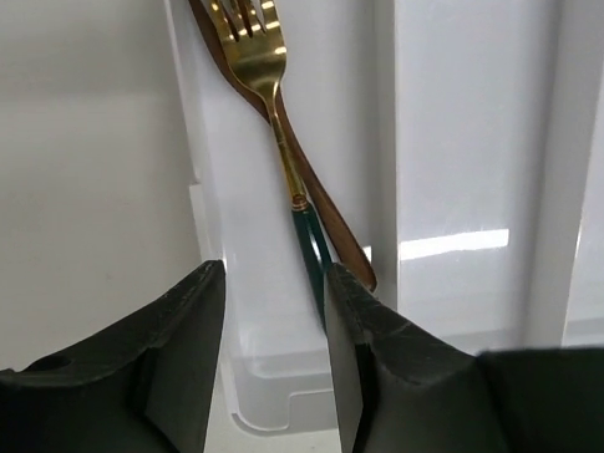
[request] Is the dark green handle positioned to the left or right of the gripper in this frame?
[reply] right
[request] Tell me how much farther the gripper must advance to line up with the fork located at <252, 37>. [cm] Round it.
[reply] 10 centimetres
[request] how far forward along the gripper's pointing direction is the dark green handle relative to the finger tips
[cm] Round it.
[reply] 5 centimetres
